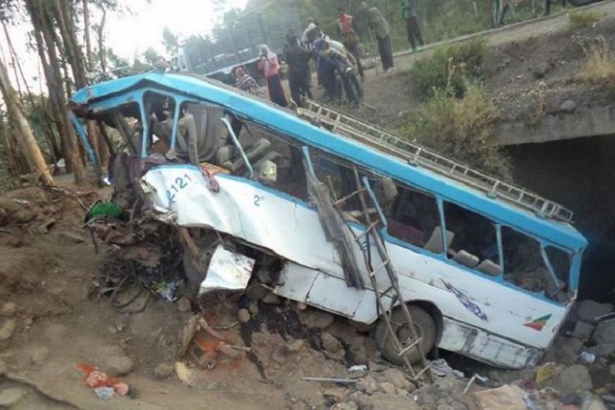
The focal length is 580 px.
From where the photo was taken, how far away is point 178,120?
225 inches

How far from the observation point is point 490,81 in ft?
36.4

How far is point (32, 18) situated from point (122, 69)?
5.26 metres

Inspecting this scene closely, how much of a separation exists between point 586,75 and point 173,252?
6.82 m

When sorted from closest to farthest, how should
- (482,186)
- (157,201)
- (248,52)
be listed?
(157,201) < (482,186) < (248,52)

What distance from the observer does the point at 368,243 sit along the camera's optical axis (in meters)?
5.90

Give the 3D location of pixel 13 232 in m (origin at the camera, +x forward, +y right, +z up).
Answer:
(7.48, -3.77, -0.36)

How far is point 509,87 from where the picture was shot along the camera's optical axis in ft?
34.4

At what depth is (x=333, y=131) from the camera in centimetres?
620

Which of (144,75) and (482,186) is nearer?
(144,75)

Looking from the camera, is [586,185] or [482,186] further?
[586,185]

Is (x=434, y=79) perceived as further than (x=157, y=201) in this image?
Yes

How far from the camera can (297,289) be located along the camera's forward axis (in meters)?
5.86

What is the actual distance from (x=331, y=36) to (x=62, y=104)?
13.5m

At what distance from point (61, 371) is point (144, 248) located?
1482 mm

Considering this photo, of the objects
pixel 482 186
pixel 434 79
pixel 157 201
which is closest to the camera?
pixel 157 201

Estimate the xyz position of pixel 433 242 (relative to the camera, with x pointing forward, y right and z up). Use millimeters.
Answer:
(6242, 1345, -397)

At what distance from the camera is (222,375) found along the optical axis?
566cm

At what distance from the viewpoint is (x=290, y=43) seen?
11.3m

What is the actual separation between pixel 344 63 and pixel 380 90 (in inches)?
61.6

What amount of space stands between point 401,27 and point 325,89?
1223 centimetres

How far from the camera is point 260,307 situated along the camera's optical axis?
6066mm

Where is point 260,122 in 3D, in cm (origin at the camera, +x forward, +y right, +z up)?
(574, -46, 81)
